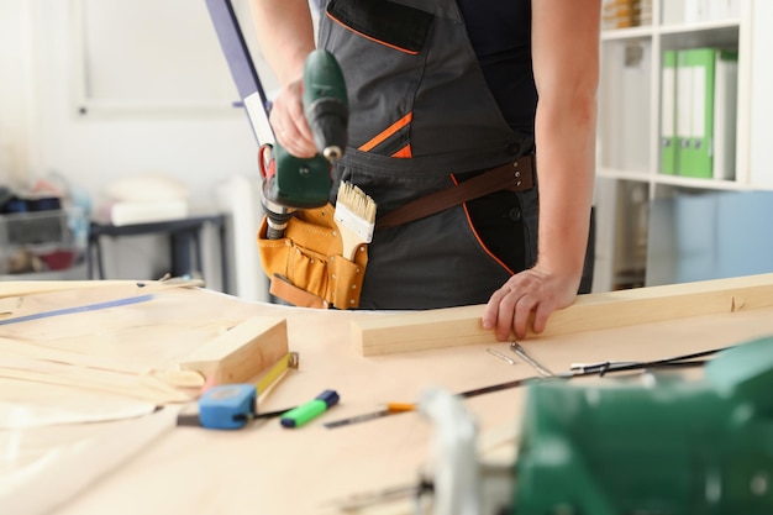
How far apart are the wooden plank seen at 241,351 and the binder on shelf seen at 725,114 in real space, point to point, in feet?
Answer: The distance of the wooden plank seen at 241,351 from the binder on shelf seen at 725,114 is about 6.0 feet.
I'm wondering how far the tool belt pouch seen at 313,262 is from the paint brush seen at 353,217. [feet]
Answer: The estimated distance from the tool belt pouch seen at 313,262 to the paint brush seen at 353,217 is 0.3 feet.
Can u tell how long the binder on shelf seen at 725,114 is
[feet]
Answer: Taking its longest dimension, the binder on shelf seen at 725,114 measures about 1.0 feet.
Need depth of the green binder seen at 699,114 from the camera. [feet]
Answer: The distance from the camera to the green binder seen at 699,114 comes out to 10.6 feet.
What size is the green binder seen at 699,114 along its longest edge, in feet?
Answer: The true length of the green binder seen at 699,114, not its pixel size, is 1.0 feet.
